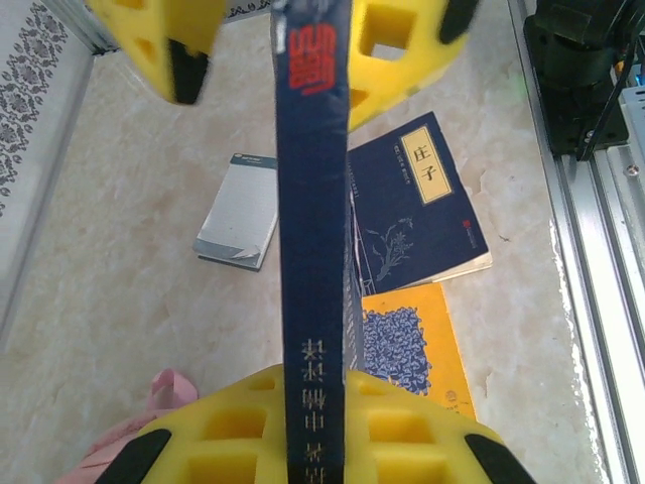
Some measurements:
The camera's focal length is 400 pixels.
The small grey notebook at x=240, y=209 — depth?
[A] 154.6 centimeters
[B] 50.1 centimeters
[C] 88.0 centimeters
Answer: [B] 50.1 centimeters
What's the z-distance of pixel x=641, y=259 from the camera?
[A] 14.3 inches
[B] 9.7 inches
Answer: [A] 14.3 inches
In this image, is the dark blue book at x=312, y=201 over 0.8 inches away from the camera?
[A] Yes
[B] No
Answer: [A] Yes
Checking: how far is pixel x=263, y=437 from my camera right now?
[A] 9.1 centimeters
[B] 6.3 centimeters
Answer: [B] 6.3 centimeters
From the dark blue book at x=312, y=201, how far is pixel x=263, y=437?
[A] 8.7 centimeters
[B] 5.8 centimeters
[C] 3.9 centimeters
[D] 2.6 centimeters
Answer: [C] 3.9 centimeters
